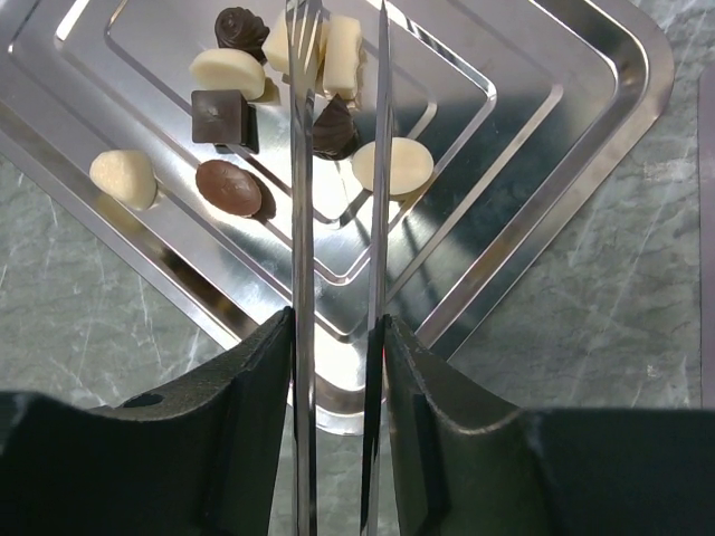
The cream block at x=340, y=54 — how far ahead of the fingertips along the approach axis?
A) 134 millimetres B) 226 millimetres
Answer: A
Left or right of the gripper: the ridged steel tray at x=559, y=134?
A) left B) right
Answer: B
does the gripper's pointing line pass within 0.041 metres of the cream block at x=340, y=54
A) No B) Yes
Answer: B
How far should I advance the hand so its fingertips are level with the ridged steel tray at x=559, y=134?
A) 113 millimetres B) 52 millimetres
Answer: A
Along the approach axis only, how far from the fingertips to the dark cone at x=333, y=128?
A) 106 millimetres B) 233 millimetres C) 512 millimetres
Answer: A
